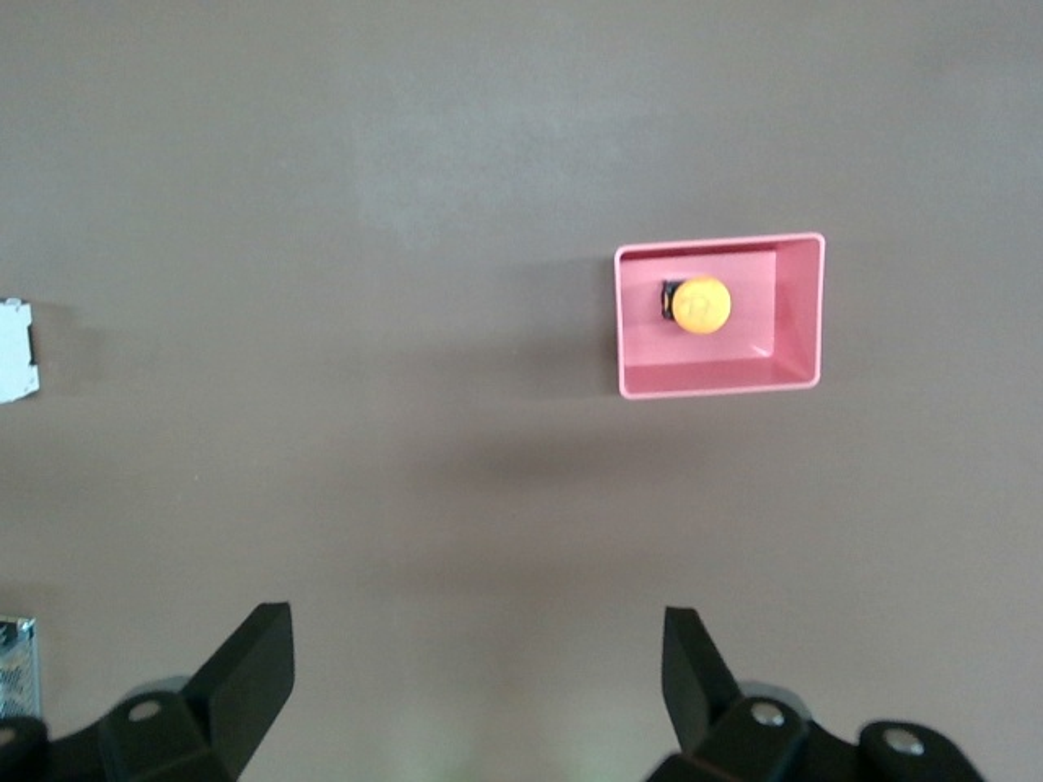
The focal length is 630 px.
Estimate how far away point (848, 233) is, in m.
0.494
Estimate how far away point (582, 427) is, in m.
0.536
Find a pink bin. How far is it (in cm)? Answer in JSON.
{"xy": [766, 349], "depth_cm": 51.7}
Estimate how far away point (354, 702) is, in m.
0.606
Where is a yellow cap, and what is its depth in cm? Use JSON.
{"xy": [701, 305], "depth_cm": 42.9}
